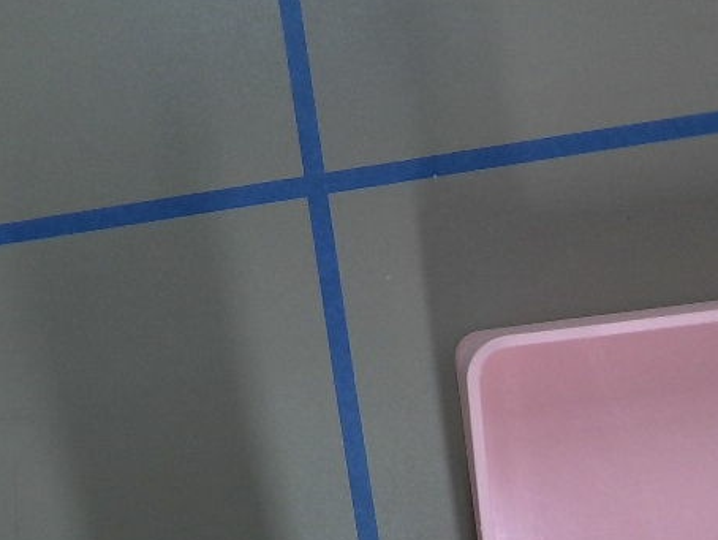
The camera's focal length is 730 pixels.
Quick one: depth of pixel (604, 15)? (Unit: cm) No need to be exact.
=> Somewhere near 35 centimeters.
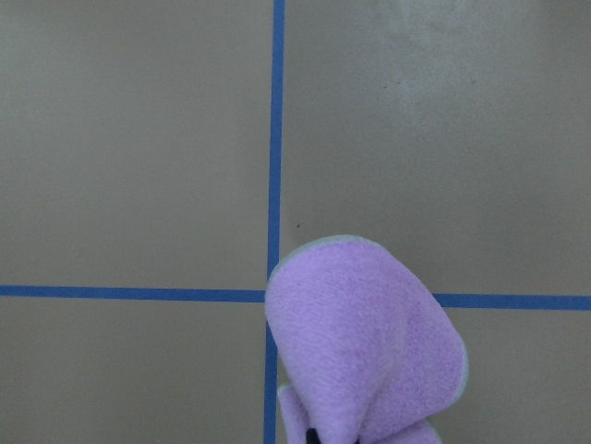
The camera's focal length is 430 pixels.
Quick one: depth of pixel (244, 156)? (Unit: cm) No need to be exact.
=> Somewhere near 36 centimeters.
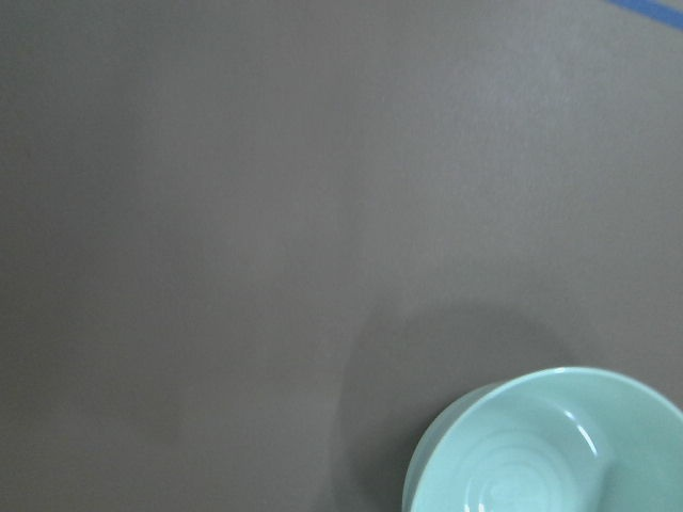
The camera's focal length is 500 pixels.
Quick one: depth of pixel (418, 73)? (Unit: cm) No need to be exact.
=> Somewhere near 22 centimeters.
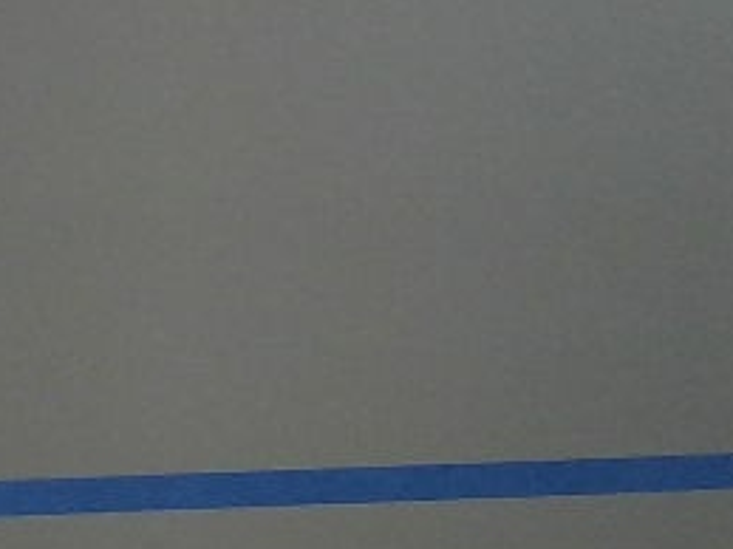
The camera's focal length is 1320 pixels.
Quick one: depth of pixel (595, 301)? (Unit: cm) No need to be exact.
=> Somewhere near 38 centimeters.
